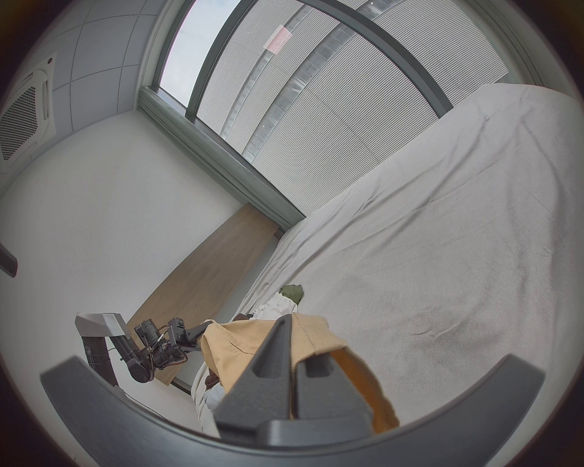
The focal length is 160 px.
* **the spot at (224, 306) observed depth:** 95.2 cm.
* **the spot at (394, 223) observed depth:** 39.6 cm.
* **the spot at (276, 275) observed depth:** 85.3 cm.
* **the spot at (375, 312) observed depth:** 26.8 cm.
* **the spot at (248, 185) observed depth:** 131.3 cm.
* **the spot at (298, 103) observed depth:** 92.6 cm.
